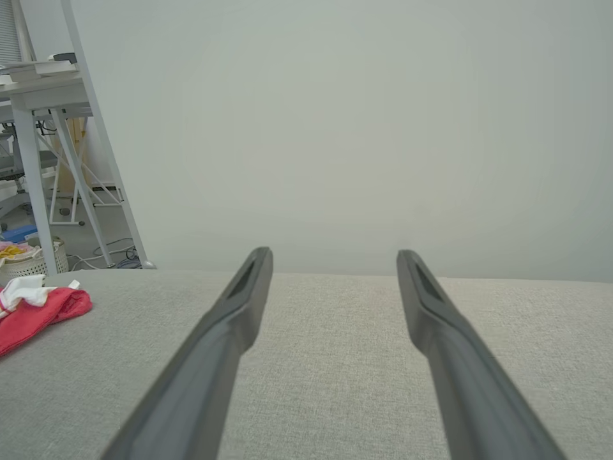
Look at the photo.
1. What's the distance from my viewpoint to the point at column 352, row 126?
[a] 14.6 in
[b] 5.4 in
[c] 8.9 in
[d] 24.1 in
d
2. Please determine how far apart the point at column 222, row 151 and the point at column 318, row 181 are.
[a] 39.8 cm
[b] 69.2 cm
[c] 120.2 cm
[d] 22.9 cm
d
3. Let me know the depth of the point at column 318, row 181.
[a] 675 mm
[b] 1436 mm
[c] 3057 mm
a
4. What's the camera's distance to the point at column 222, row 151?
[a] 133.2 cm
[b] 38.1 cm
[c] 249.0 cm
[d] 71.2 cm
d
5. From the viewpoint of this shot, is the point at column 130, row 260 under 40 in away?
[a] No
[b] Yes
a
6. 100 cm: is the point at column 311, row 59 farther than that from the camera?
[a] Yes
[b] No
b
